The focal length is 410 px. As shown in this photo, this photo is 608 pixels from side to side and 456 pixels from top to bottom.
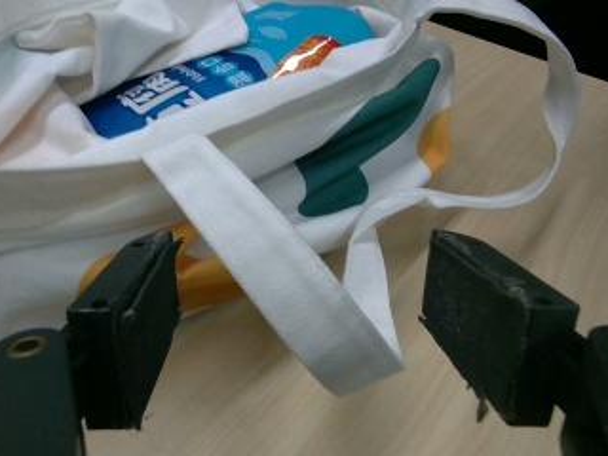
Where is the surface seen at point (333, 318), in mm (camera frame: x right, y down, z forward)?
(8, 26, 121)

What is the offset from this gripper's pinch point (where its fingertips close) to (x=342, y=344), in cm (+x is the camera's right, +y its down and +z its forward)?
(1.1, 2.7, 0.9)

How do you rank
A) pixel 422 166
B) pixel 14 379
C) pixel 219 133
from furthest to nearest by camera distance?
pixel 422 166 → pixel 219 133 → pixel 14 379

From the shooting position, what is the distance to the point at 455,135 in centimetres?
36.8

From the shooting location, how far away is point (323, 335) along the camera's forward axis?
121 mm

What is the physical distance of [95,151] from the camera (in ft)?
0.530

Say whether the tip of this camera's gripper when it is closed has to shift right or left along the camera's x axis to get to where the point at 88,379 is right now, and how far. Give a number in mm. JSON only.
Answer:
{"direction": "left", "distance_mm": 36}

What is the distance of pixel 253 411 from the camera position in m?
0.199

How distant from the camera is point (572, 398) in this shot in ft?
0.226

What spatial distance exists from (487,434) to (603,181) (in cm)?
24.0

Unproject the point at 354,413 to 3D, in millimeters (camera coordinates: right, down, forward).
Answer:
(24, 91, 204)

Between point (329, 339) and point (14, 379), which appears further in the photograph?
point (329, 339)

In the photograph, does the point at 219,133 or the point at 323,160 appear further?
the point at 323,160

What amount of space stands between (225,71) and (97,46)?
0.239 ft

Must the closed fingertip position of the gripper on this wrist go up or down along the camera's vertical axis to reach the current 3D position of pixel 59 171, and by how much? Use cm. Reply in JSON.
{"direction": "up", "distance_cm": 2.7}

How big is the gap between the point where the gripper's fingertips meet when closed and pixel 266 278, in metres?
0.014

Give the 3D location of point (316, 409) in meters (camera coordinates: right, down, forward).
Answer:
(0.006, 0.089, 0.204)

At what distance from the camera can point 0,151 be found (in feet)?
0.646

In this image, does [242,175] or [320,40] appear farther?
[320,40]

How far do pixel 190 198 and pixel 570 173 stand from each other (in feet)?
1.074

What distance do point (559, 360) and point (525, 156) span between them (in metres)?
0.325

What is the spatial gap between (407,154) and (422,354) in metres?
0.112

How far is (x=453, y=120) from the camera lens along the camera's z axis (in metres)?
0.383

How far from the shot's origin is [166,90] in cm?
24.3

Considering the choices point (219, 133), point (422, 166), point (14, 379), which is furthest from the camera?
point (422, 166)

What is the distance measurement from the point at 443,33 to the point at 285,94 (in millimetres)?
370

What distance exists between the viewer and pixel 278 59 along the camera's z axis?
0.841 feet
